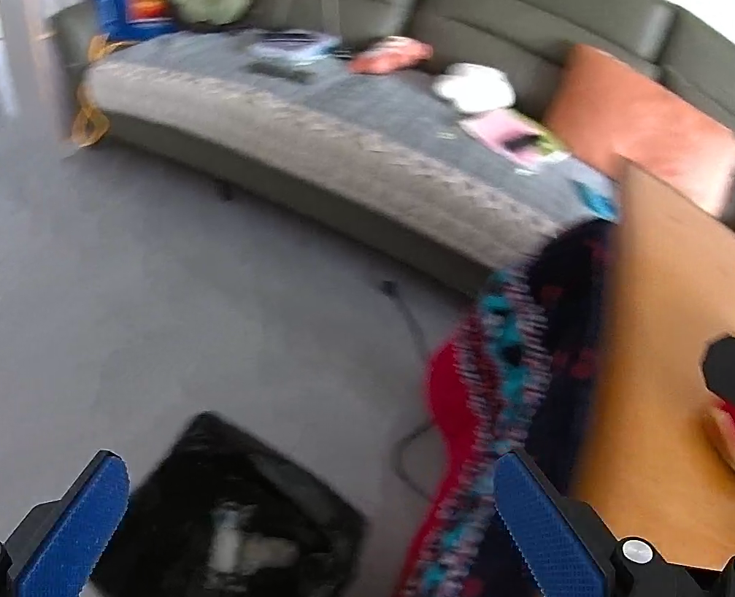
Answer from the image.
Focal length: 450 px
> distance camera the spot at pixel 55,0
Roughly 38.7 inches
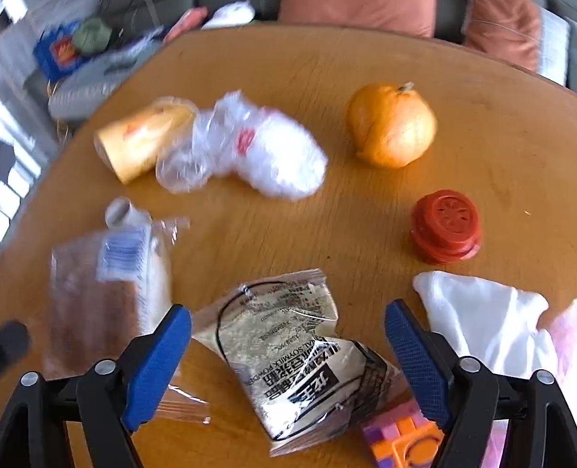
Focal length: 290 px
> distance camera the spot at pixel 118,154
Roughly 7.6 inches
